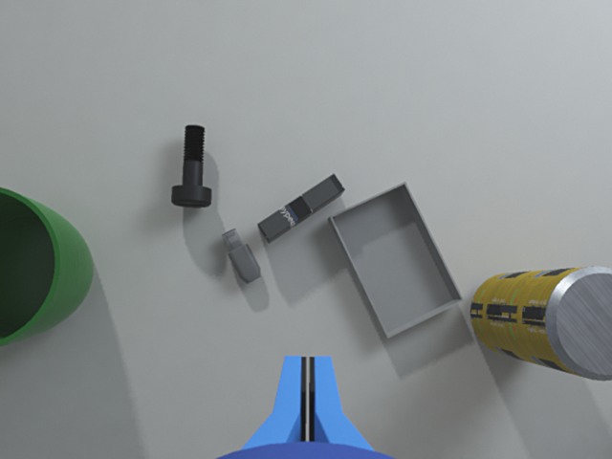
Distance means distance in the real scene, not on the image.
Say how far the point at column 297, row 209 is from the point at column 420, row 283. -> about 5 in
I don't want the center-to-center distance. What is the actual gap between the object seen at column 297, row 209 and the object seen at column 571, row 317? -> about 5 in
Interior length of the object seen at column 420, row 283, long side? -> about 4 in
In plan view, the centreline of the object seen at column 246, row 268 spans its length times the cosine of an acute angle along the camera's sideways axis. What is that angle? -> about 62°
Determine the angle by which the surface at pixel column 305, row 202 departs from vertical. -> about 90°
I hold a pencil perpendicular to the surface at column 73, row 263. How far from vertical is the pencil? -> about 88°
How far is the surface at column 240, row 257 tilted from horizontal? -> about 1°
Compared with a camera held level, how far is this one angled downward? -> about 82°
